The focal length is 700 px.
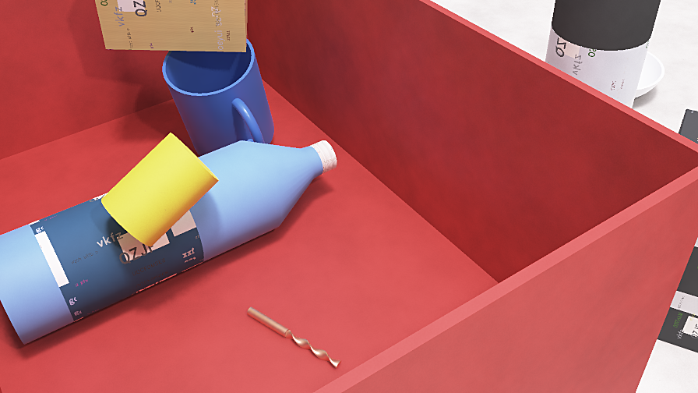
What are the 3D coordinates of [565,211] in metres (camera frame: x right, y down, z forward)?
(0.155, 0.011, 0.499)

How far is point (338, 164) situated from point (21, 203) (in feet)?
1.072

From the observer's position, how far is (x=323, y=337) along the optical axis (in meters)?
0.570

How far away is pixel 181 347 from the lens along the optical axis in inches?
22.33

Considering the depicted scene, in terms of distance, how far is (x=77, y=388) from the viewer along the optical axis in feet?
1.773

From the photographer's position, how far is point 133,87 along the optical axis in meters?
0.817

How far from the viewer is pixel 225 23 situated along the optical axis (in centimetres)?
65.5

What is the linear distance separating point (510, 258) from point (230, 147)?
0.862ft

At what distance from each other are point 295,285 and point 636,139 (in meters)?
0.314

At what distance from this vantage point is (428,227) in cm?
66.6

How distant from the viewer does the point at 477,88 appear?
0.529 metres

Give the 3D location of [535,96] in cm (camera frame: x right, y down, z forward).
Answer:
(12.8, -6.9, 47.9)

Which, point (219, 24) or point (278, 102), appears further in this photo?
point (278, 102)

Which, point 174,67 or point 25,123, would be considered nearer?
point 174,67

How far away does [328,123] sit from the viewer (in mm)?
772

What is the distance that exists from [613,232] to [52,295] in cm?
40.9

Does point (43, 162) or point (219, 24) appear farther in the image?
point (43, 162)
